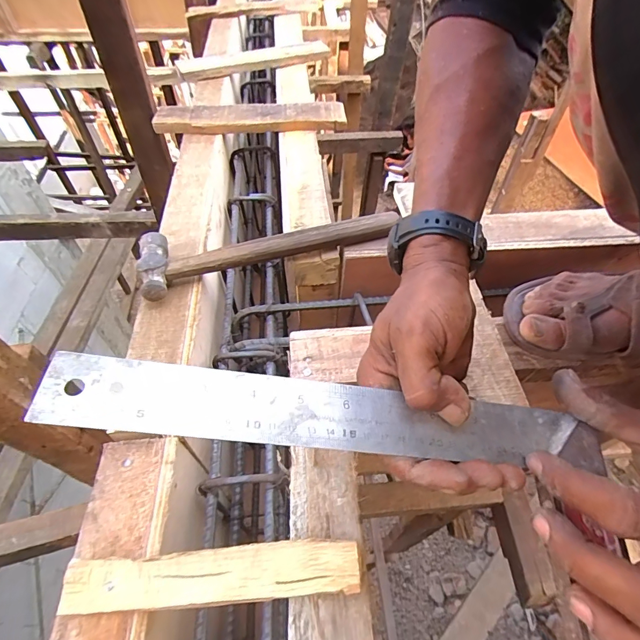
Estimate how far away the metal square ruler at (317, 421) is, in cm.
20.5
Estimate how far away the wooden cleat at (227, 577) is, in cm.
27.0
